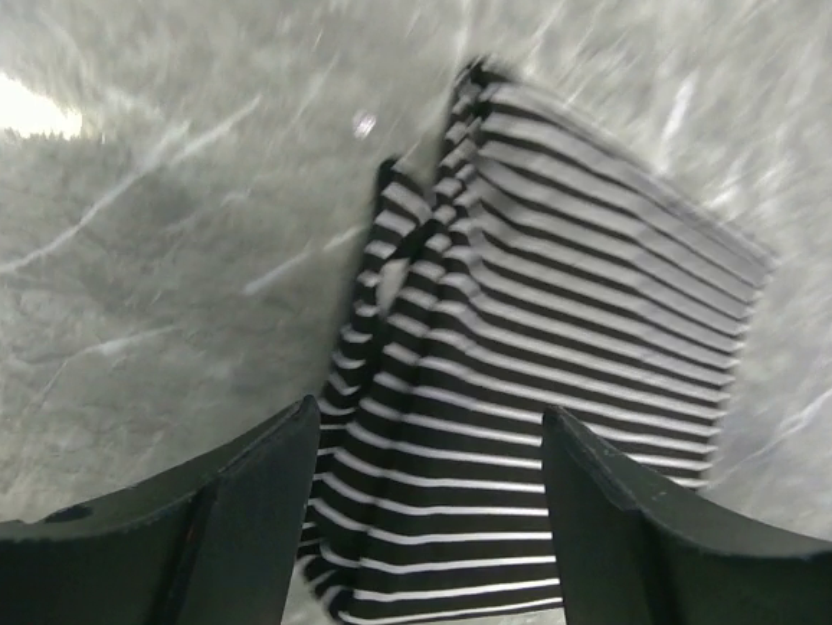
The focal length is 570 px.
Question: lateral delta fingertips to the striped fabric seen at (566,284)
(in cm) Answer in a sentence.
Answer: In the left-right direction, the striped fabric seen at (566,284) is displaced from the claw by 5.5 cm to the right.

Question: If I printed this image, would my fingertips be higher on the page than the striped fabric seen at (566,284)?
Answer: No.

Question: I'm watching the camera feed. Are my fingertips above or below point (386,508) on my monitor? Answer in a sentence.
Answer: The fingertips appear above point (386,508) in the photo.

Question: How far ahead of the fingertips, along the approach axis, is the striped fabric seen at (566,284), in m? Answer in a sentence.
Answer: Moving straight along its axis, the tool tip reaches the level of the striped fabric seen at (566,284) after 0.098 m.

